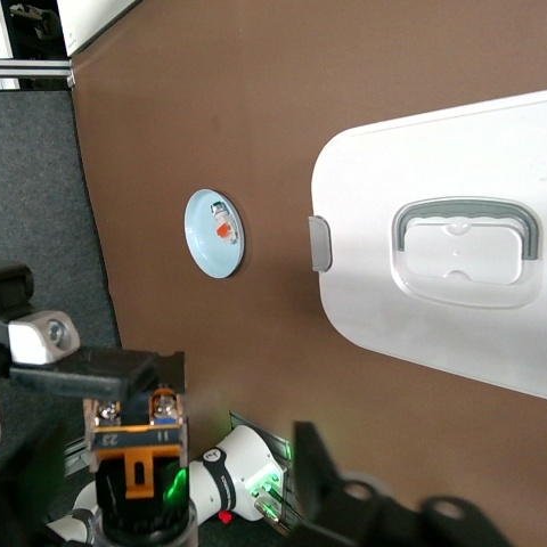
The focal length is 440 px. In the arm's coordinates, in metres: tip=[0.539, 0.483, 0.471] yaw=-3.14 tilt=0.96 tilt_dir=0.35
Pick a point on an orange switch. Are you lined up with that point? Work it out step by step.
Orange switch: pixel (137, 439)
Going straight down, the gripper lands at: (523, 251)
Error right in the picture ≈ -0.024 m
Error up in the picture ≈ -0.017 m
Picture right, in the arm's axes = (cos(yaw), sin(yaw)) = (cos(-3.14), sin(-3.14)) = (-1.000, -0.002)
Picture up, in the arm's axes = (-sin(yaw), cos(yaw)) = (0.002, -1.000)
Move = error right · picture right + error up · picture up = -0.024 · (-1.000, -0.002) + (-0.017) · (0.002, -1.000) = (0.024, 0.017) m
New position = tip + move = (0.539, 0.483) + (0.024, 0.017) = (0.563, 0.500) m
Length of the move = √(0.024² + 0.017²) = 0.029 m
Lined up (within 0.02 m)? 0.029 ≥ 0.02, so no
